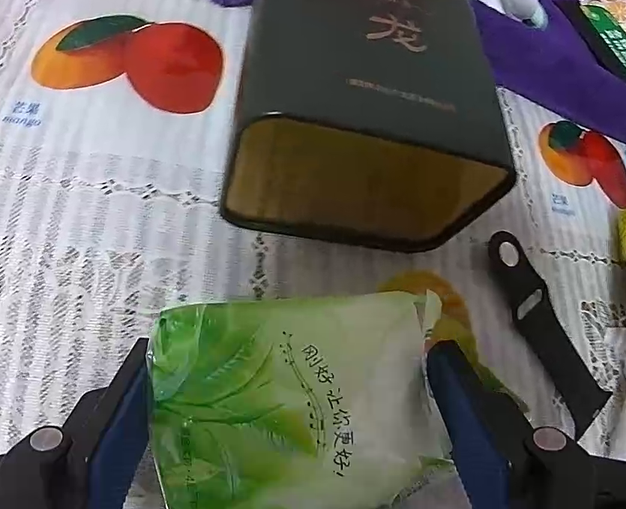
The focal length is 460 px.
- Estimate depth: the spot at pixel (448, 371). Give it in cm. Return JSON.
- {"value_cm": 10.2}
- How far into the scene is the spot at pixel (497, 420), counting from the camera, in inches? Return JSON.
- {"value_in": 3.3}
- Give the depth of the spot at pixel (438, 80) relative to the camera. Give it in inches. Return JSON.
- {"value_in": 4.7}
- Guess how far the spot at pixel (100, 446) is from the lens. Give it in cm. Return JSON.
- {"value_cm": 7.4}
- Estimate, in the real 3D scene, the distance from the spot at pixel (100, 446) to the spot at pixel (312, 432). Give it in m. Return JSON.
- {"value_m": 0.048}
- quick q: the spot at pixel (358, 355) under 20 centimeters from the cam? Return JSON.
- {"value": true}
